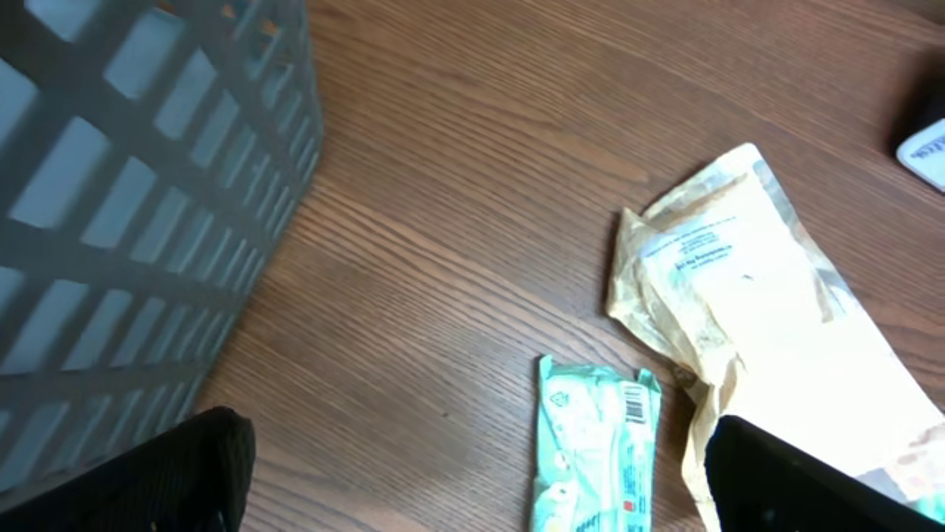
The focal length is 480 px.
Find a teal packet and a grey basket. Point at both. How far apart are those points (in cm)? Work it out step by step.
Teal packet: pixel (598, 407), depth ≈ 29.6 cm
Grey basket: pixel (163, 113), depth ≈ 13.6 cm
Offset in the image plane ≈ 21.1 cm
Depth offset = 29.6 − 13.6 = 16.0 cm
Distance = √(offset in the image plane² + depth offset²) = √(21.1² + 16.0²) = 26.5 cm
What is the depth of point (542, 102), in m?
0.360
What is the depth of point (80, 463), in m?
0.175
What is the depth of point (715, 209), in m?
0.313
